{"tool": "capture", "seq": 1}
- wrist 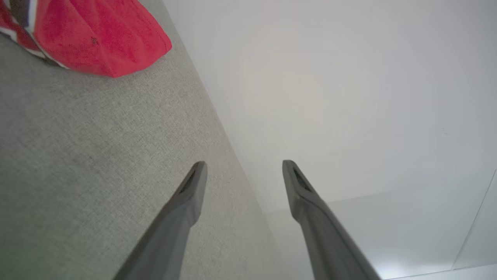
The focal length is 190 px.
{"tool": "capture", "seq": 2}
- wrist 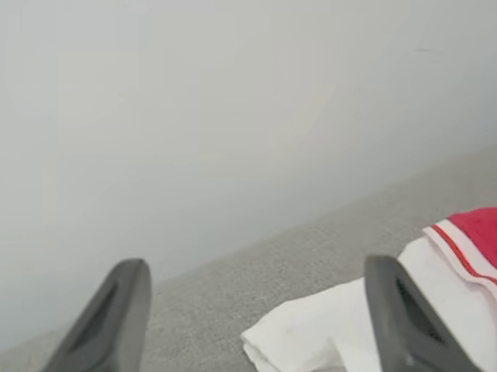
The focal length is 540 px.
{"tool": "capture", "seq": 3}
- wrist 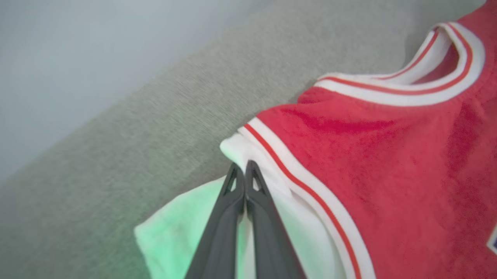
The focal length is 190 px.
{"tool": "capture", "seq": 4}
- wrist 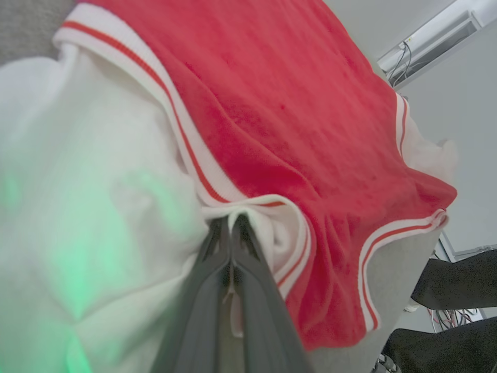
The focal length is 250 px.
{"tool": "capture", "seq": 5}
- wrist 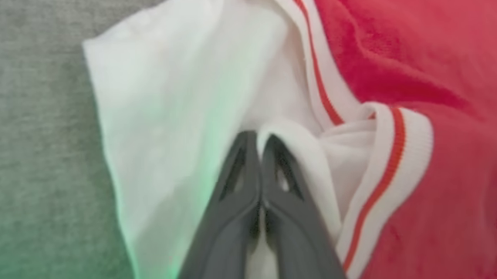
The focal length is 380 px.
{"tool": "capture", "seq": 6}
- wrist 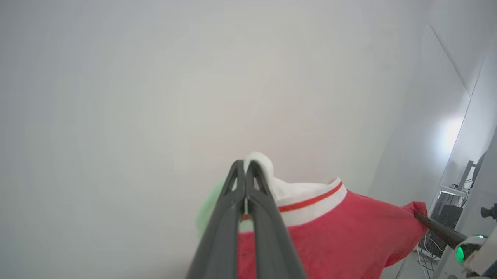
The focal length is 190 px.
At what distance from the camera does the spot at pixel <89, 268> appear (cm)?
24.5 centimetres
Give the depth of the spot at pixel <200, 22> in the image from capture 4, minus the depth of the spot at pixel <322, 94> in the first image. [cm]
-41.3 centimetres
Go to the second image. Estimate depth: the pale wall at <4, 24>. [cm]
36.1 centimetres
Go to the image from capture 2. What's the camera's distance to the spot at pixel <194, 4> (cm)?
40.2 centimetres
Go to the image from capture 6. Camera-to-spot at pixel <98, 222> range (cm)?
25.6 centimetres
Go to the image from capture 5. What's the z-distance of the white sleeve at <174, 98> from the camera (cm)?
9.8 centimetres
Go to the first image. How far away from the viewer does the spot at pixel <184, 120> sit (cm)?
26.9 centimetres
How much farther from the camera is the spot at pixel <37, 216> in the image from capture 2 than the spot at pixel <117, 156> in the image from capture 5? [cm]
34.1 centimetres
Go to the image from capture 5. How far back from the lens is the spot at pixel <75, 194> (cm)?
8.8 centimetres
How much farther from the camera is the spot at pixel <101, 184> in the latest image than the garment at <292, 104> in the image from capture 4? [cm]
8.2 centimetres
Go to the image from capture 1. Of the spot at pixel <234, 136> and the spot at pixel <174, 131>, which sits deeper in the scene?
the spot at pixel <234, 136>
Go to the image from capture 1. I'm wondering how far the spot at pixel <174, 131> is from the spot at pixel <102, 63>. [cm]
11.2 centimetres
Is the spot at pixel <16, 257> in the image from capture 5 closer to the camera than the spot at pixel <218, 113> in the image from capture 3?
yes
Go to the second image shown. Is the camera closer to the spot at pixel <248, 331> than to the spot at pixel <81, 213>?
yes
